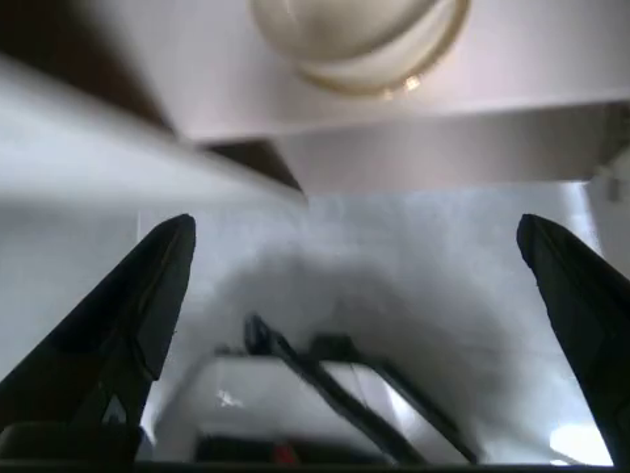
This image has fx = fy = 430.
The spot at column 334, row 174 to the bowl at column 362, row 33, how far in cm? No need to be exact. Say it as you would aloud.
thirty centimetres
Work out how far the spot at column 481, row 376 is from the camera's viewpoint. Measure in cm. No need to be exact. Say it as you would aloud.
sixty-six centimetres
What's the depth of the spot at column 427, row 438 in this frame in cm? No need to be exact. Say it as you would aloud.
forty-eight centimetres
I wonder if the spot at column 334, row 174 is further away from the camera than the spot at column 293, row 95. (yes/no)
yes
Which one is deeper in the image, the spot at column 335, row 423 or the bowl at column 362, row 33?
the spot at column 335, row 423
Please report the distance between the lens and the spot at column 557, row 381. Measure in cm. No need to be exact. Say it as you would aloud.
sixty-two centimetres
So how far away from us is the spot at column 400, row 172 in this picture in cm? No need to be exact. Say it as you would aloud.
fifty-six centimetres
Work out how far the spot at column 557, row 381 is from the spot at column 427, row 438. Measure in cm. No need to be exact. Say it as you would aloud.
twenty-eight centimetres
